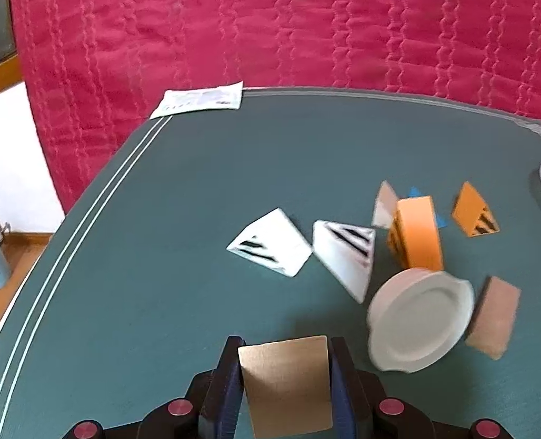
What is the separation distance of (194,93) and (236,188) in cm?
31.5

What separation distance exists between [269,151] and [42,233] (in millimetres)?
1400

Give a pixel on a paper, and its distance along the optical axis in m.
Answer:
(200,100), 0.506 m

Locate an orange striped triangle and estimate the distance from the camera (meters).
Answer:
(476, 218), 0.232 meters

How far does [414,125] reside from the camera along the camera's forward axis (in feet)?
1.370

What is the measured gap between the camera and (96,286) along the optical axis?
223mm

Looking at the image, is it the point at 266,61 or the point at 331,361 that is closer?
the point at 331,361

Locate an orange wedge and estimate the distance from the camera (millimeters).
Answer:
(418, 234), 214 millimeters

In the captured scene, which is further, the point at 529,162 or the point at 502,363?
the point at 529,162

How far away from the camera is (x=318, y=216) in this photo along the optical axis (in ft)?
0.887

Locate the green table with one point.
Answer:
(161, 292)

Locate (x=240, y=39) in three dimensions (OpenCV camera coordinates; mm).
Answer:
(-58, -329, 521)

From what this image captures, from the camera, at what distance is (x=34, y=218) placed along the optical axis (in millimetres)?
1210

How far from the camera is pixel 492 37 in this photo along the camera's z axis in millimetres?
434

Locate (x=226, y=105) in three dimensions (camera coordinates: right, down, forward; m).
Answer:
(-0.070, -0.180, 0.483)

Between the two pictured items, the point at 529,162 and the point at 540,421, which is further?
the point at 529,162

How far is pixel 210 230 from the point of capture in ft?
0.868

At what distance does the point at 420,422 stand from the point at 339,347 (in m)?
0.043

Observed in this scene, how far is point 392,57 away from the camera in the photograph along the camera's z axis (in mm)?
508

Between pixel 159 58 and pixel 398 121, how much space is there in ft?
1.465

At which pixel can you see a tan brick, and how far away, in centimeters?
(494,323), 16.4 centimeters

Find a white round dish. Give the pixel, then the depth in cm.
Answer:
(418, 318), 15.0 cm

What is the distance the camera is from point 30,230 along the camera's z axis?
1255mm
